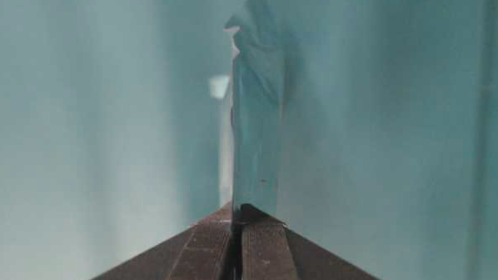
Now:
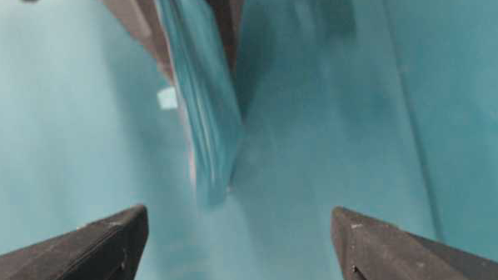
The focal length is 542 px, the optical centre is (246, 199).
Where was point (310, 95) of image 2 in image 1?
[370, 111]
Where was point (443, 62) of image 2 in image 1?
out of view
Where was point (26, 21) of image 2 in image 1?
out of view
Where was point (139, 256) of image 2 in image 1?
on the gripper
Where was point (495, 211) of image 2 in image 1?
out of view
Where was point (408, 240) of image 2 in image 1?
on the gripper
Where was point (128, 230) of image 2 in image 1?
on the gripper
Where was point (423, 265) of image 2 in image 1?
on the gripper
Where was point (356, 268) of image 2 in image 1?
on the gripper
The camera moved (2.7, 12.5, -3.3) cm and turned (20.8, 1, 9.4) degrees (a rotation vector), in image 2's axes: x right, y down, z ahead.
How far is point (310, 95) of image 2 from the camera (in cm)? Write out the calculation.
Same point in image 1: (370, 111)
Lens distortion: small
With the camera's turn undone = (370, 111) rotated by (-20.8, -1, -9.4) degrees = (360, 291)
Disparity in y = 291 − 95 = 196 px
Pixels from centre = 291 − 199 = 92 px
Depth = (focal length × move down − pixels from centre × move ahead) ÷ disparity = (542 × 12.5 − 92 × (-3.3)) ÷ 196 = (6775 − (-303.6)) ÷ 196 = 7078.6 ÷ 196 = 36.1 cm
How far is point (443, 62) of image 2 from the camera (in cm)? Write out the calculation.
Same point in image 1: out of view, so can't triangulate
Depth ≈ 36.7 cm
